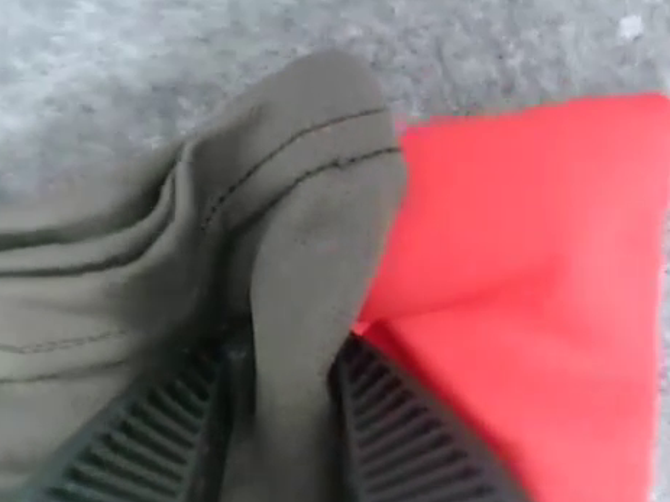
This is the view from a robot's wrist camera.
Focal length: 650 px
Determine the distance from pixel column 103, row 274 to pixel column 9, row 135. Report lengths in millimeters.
39 millimeters
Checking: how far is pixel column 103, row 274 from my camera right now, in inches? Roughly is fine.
5 inches
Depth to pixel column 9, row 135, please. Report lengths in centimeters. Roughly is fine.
14 centimeters
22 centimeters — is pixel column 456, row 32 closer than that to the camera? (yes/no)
yes
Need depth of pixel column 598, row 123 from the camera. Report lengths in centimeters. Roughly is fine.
13 centimeters
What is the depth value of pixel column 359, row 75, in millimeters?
124 millimeters
